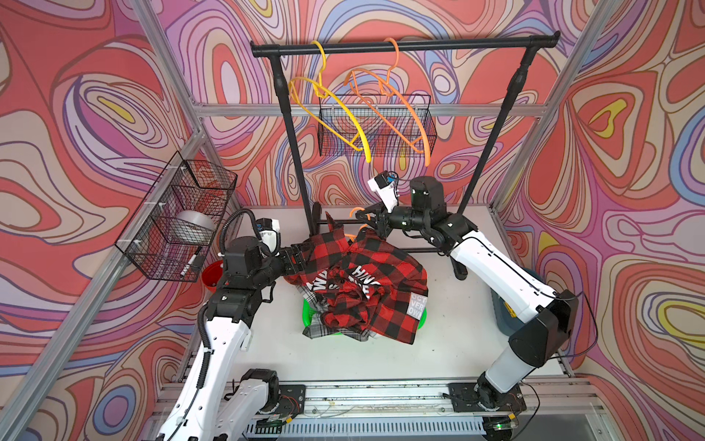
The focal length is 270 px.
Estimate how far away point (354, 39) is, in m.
0.77
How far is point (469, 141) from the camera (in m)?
1.04
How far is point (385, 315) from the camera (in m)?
0.75
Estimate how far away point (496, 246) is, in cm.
110.0
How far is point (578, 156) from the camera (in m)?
0.80
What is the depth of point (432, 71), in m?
0.85
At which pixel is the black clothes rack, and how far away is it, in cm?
(525, 43), 59.9 cm
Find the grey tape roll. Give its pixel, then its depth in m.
(197, 226), 0.713 m
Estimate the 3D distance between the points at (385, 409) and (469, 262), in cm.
49.5
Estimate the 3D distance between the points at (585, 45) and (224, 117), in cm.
112.7
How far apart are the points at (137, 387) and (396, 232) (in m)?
0.76
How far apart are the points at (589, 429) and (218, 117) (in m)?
1.45
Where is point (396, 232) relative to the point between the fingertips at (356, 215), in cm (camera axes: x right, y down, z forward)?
9.9, 4.6, -4.6
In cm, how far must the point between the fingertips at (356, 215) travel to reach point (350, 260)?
13.4
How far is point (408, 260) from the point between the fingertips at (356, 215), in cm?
18.5
